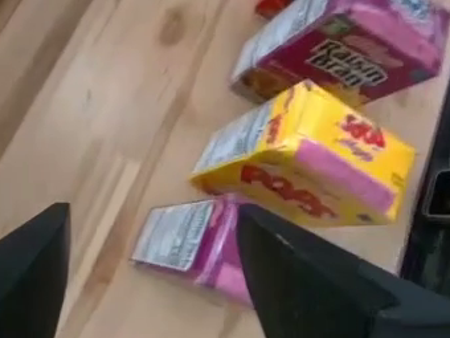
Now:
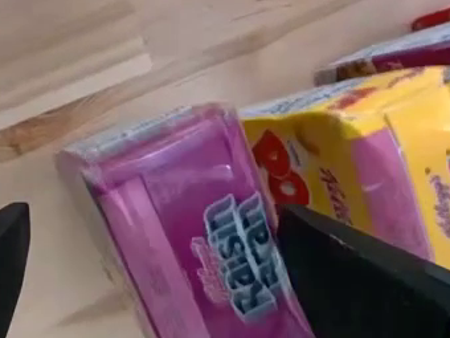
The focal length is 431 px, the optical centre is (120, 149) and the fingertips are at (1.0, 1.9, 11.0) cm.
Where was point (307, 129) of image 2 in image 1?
[265, 158]
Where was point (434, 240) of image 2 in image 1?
[366, 168]
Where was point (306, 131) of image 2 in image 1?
[265, 159]
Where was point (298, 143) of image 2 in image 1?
[265, 164]
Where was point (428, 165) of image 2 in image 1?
[333, 137]
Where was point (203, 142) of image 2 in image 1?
[235, 221]
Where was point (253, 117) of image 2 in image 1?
[229, 162]
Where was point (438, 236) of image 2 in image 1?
[366, 164]
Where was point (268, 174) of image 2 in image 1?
[260, 182]
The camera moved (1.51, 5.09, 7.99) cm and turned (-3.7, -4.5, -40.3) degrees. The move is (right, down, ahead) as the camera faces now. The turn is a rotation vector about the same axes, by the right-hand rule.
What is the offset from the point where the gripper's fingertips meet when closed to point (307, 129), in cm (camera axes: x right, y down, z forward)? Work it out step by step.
Same point in image 1: (265, 158)
Lens distortion: small
Without the rotation = (265, 158) rotated by (3.7, 4.5, 40.3) degrees = (268, 237)
Shift in y = 237 − 129 = 108 px
Pixels from centre = 237 − 149 = 88 px
Depth = (focal length × move down − pixels from centre × move ahead) / shift = (431 × 5.09 − 88 × 7.99) / 108 = (2193.79 − 703.12) / 108 = 1490.67 / 108 = 13.8 cm
Right of the camera = (x − centre x) × depth / focal length = (307 − 120) × 13.8 / 431 = 6.0 cm
Down from the camera = (y − centre y) × depth / focal length = (129 − 149) × 13.8 / 431 = -0.6 cm
From the fingertips = (right, down, depth) − fingertips = (6.0, -0.6, 13.8) − (1.0, 1.9, 11.0) = (5.0, -2.5, 2.8) cm
Would closing now pinch that exact spot? no
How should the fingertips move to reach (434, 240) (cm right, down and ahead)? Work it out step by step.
Same point in image 1: (366, 168)
Lens distortion: small
Without the rotation = (366, 168) rotated by (3.7, 4.5, 40.3) degrees = (342, 314)
Shift in x = 342 − 434 = -92 px
Pixels from centre = 342 − 120 = 222 px
Depth = (focal length × move right − pixels from centre × move ahead) / shift = (431 × 1.51 − 222 × 7.99) / (-92) = (650.81 − 1773.78) / (-92) = -1122.97 / (-92) = 12.2 cm
Right of the camera = (x − centre x) × depth / focal length = (434 − 120) × 12.2 / 431 = 8.9 cm
Down from the camera = (y − centre y) × depth / focal length = (240 − 149) × 12.2 / 431 = 2.6 cm
From the fingertips = (right, down, depth) − fingertips = (8.9, 2.6, 12.2) − (1.0, 1.9, 11.0) = (7.9, 0.7, 1.2) cm
Would closing now pinch that exact spot? no
